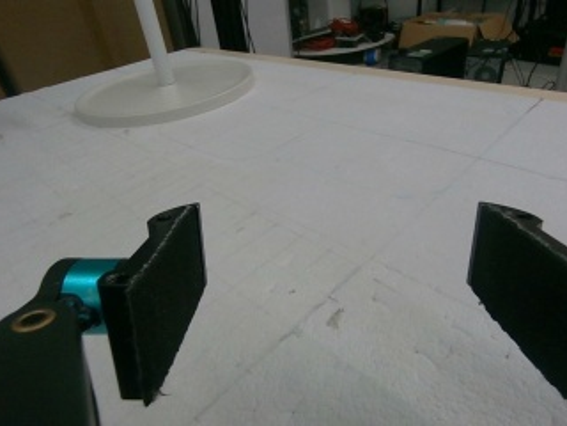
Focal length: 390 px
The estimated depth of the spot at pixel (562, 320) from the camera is 6.8 cm.
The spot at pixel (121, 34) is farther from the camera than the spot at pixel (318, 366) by 106.8 cm.
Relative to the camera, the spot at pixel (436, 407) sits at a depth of 12.5 cm.
